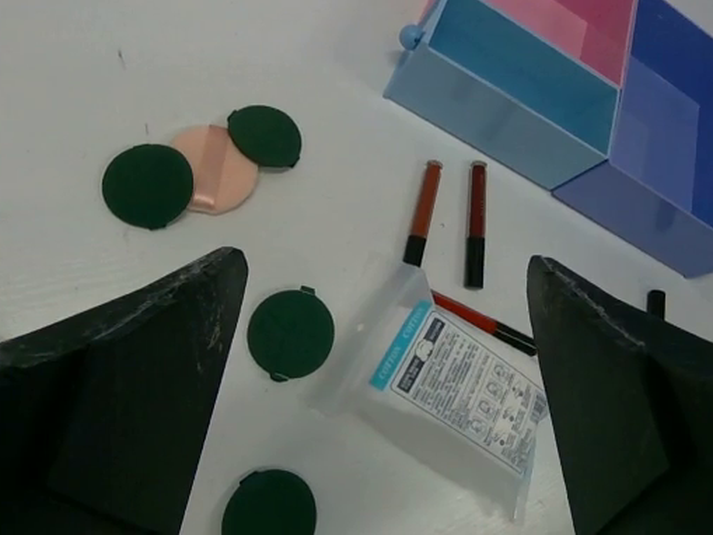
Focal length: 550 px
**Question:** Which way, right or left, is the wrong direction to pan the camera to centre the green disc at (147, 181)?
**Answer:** right

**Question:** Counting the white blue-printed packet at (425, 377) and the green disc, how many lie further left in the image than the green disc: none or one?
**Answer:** none

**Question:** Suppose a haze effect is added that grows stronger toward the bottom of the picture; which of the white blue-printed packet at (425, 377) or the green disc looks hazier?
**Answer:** the white blue-printed packet

